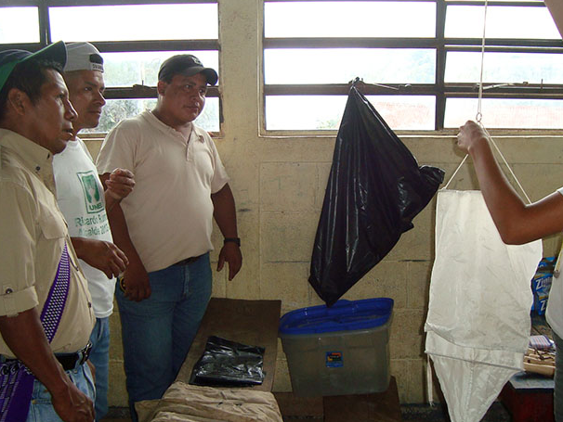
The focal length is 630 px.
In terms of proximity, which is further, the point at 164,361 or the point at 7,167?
the point at 164,361

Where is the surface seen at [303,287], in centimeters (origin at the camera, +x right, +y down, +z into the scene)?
(11, 40, 327)

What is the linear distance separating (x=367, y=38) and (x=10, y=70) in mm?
2000

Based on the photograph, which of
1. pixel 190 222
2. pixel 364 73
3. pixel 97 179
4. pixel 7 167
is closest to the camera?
pixel 7 167

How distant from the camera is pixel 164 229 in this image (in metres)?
2.75

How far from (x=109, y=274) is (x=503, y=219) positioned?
4.27 ft

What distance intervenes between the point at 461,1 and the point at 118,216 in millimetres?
2029

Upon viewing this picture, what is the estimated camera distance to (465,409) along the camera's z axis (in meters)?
1.99

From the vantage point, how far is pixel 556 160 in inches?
125

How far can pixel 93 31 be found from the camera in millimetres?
3308

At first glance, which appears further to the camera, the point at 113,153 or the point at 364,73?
the point at 364,73

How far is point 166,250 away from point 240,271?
0.62 meters

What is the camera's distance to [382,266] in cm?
324

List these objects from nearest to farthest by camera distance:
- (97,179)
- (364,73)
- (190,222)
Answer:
(97,179), (190,222), (364,73)

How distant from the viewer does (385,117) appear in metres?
3.31

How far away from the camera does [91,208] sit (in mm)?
2293

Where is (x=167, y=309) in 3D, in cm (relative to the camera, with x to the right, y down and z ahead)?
(-51, 45, 284)

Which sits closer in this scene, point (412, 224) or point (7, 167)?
point (7, 167)

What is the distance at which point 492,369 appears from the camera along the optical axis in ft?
6.52

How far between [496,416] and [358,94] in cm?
188

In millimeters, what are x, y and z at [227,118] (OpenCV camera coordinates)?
(-272, -465, 3195)

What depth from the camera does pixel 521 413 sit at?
217 cm

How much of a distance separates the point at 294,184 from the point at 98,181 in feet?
3.68
